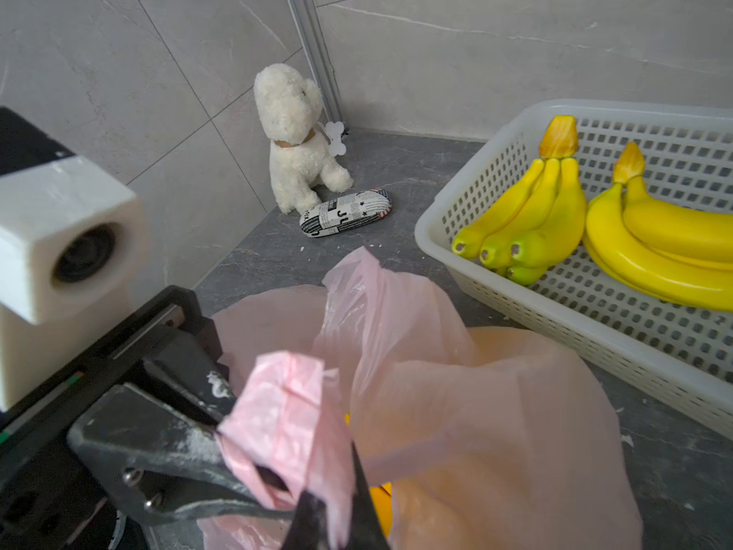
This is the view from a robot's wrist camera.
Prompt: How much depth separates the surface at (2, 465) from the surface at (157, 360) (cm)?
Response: 3.4

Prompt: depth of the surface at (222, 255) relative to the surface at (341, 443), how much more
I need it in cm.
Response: 58.4

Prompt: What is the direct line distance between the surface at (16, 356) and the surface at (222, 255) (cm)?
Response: 61.9

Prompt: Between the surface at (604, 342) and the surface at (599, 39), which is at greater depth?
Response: surface at (599, 39)

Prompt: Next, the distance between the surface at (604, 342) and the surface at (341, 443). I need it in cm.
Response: 22.4

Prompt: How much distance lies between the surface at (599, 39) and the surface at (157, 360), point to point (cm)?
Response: 57.7

